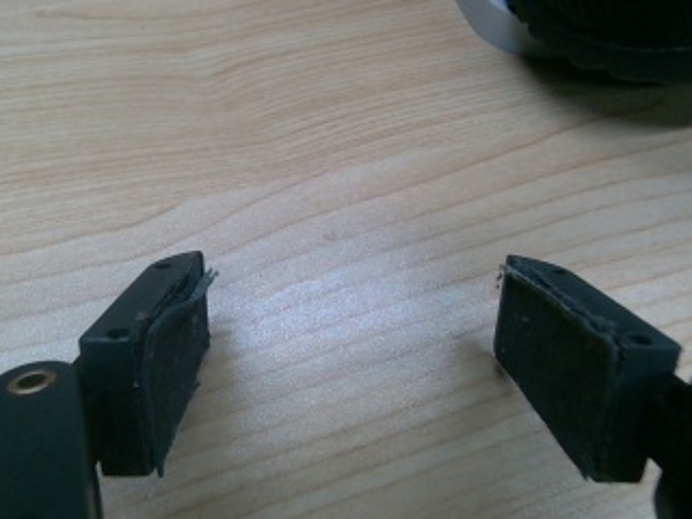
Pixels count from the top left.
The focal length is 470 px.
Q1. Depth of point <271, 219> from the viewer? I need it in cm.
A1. 17 cm

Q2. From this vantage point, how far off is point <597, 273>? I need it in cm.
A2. 18 cm

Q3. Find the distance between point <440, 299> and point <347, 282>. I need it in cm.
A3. 3 cm

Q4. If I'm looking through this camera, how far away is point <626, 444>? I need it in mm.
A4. 80 mm

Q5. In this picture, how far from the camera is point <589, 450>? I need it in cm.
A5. 8 cm

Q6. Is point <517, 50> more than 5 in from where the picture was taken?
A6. yes

